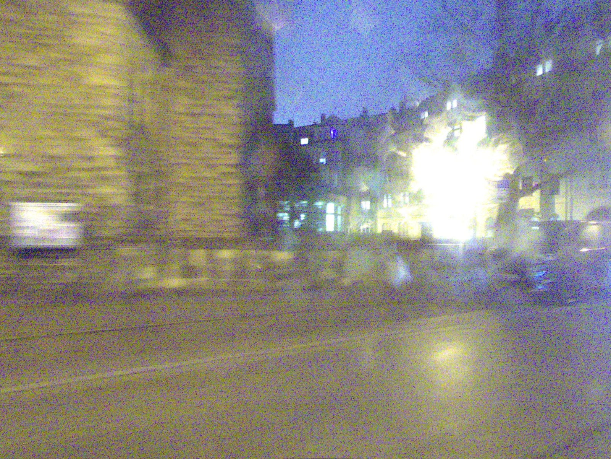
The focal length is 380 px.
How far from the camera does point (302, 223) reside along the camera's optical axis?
655 inches

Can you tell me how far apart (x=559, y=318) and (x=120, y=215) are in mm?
9811

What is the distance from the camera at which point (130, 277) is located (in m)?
9.06

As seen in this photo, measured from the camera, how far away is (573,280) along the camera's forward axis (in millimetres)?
8103

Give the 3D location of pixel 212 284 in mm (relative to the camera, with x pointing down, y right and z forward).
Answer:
(1254, -2208, 9110)

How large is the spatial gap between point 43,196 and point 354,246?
294 inches

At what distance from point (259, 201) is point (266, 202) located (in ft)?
1.04

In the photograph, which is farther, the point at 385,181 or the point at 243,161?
the point at 385,181

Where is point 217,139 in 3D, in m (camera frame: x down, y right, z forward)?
(-2.80, -2.86, 12.44)

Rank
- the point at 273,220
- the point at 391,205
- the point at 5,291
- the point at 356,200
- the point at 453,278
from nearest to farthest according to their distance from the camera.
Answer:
1. the point at 5,291
2. the point at 453,278
3. the point at 273,220
4. the point at 391,205
5. the point at 356,200

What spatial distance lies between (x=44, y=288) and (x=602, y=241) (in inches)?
510

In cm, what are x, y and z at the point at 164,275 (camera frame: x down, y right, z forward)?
(105, -333, 911)

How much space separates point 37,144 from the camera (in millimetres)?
9219

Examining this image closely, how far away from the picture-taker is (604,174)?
96.8 ft

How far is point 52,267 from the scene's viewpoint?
29.7ft

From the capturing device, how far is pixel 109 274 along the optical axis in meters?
9.10

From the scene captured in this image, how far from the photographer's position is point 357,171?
59.2 metres

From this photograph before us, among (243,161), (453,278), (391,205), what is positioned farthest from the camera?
(391,205)

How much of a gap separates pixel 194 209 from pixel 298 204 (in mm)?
5137

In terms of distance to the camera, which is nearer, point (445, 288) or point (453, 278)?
point (445, 288)

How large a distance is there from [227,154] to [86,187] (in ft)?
14.4

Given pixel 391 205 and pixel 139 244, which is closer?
pixel 139 244

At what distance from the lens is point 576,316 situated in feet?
21.7
